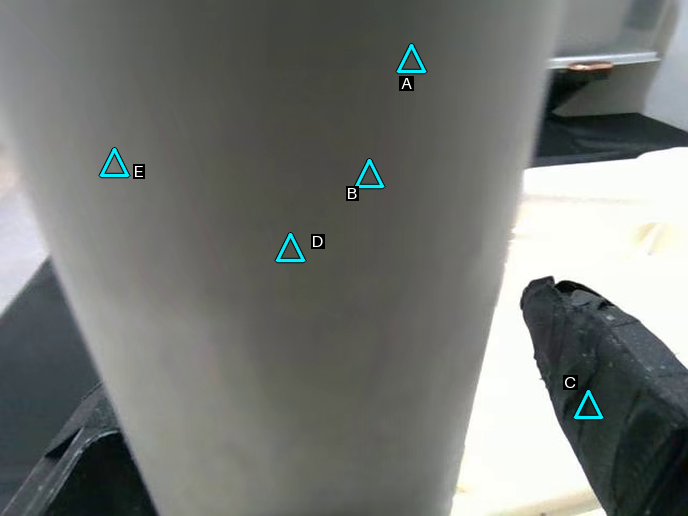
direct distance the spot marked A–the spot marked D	2.5 centimeters.
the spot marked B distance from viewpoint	5.0 centimeters.
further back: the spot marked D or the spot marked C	The spot marked C.
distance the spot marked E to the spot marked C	8.3 centimeters.
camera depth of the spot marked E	5.3 centimeters.
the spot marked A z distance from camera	4.9 centimeters.
